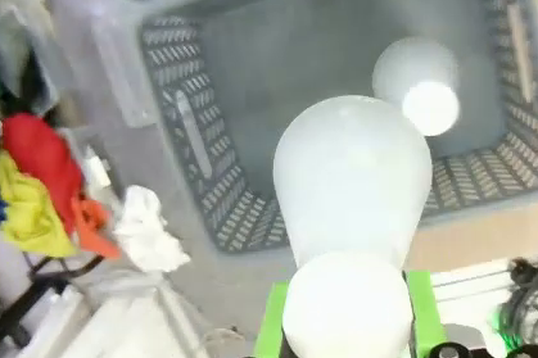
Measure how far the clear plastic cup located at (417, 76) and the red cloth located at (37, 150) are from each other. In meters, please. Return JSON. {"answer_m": 1.353}
